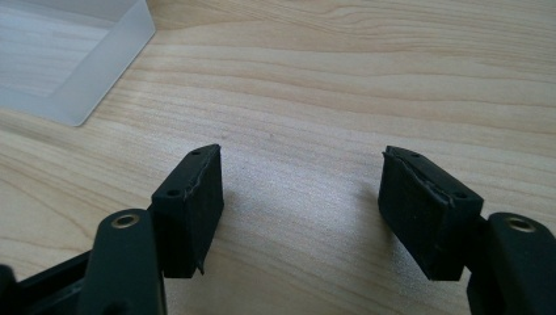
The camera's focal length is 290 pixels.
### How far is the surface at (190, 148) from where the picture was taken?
approx. 11.9 centimetres

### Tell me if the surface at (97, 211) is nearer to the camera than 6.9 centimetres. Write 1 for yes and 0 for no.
0

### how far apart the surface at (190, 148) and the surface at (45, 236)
approx. 5.9 centimetres

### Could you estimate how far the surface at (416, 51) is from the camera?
approx. 14.8 centimetres

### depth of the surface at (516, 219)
approx. 6.1 centimetres

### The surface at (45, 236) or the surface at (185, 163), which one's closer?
the surface at (185, 163)

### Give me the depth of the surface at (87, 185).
approx. 11.1 centimetres

